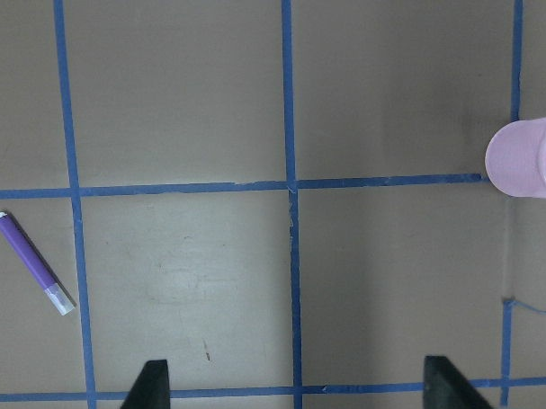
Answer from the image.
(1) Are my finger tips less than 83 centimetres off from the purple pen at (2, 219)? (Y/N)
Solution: Y
